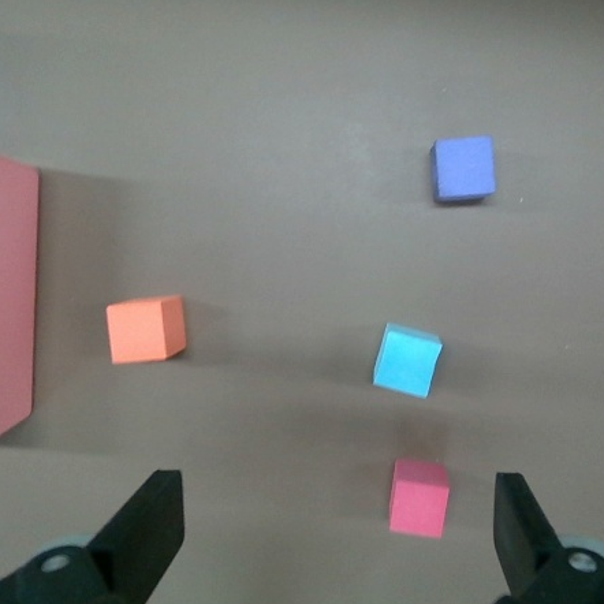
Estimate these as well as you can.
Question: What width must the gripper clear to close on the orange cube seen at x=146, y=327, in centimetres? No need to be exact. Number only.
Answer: 8

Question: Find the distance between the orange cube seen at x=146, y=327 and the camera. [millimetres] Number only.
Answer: 571

